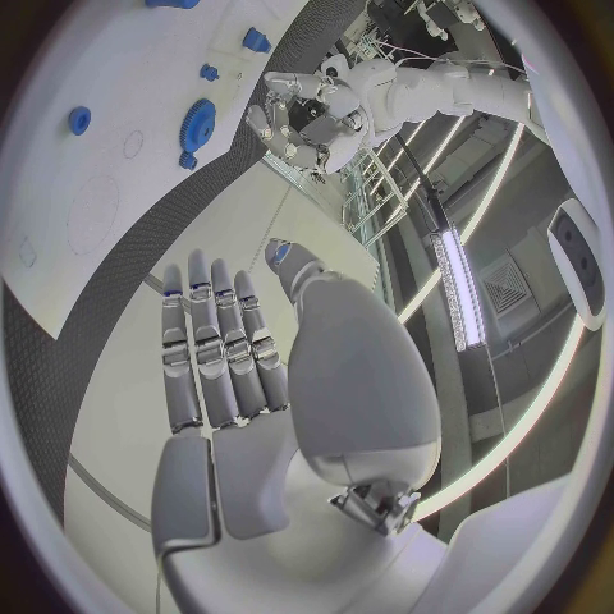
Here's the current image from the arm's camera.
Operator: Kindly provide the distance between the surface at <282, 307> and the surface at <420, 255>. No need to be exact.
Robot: 204 cm
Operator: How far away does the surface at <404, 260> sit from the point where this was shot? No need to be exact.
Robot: 214 cm
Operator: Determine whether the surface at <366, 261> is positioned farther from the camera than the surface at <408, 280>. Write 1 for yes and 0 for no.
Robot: 0
